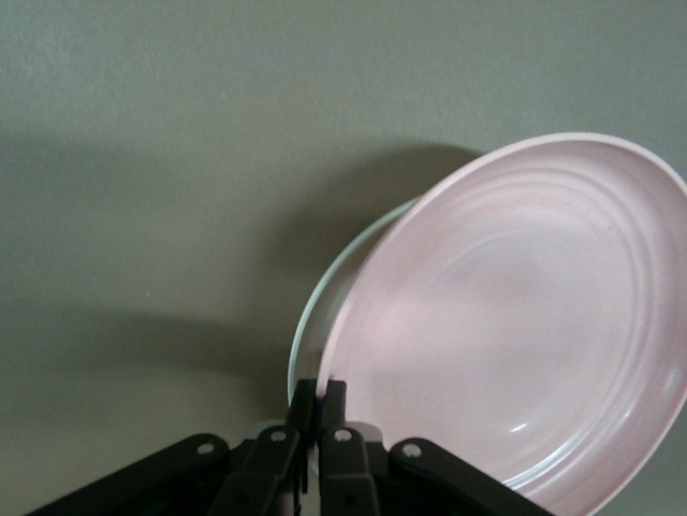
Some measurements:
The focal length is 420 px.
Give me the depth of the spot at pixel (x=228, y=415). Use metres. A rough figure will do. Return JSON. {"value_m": 0.22}
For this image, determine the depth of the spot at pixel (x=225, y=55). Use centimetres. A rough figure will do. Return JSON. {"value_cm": 18}
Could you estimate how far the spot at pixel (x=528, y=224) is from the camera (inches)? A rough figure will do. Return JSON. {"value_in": 6}
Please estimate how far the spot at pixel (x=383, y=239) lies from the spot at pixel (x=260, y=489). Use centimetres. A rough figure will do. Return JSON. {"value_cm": 8}
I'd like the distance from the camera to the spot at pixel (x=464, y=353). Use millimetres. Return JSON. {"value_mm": 176}
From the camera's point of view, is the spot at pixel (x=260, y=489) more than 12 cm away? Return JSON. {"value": false}
